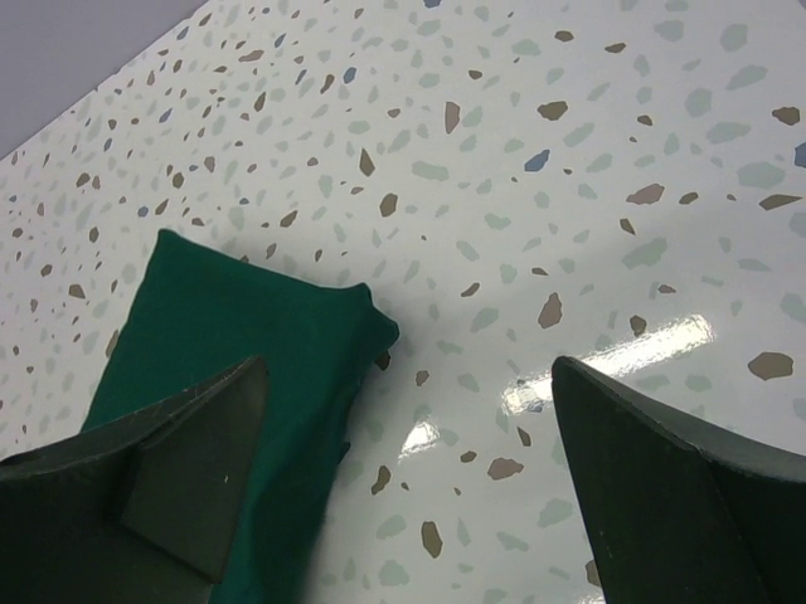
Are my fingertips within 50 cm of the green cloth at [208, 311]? Yes
